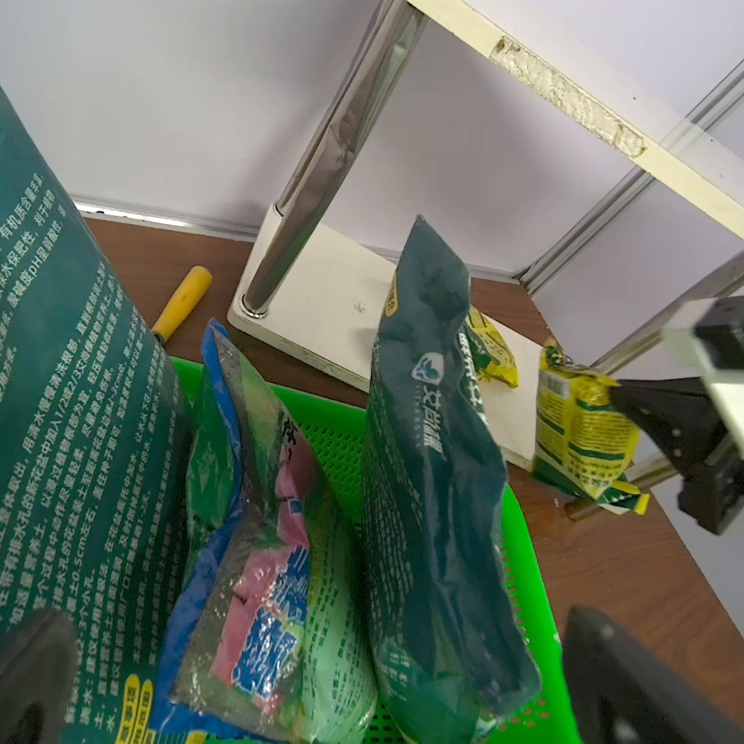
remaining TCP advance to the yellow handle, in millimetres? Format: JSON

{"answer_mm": 393}

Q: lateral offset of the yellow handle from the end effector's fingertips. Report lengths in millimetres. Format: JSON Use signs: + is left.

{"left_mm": 121}

